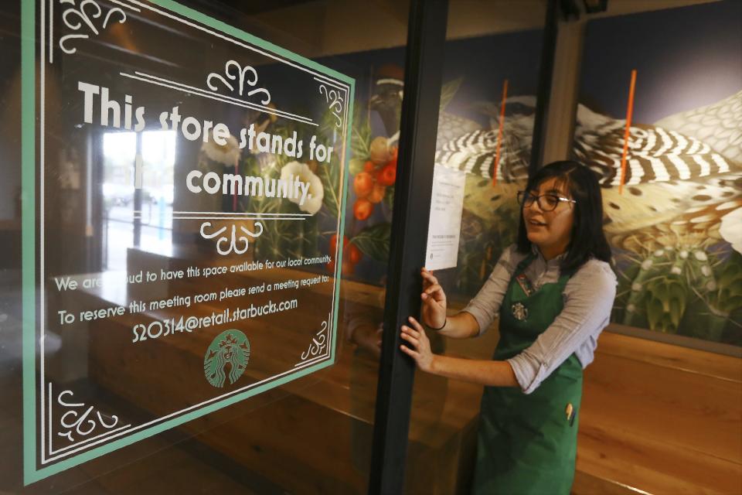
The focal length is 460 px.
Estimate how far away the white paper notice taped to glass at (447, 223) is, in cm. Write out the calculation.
Edges: (449, 167), (439, 270)
Real span ≈ 29.6 cm
Span in pixels = √((449 - 439)² + (270 - 167)²) = 103 px
Distance = focal length × real span / span in pixels = 460 × 29.6 / 103 = 132.2 cm
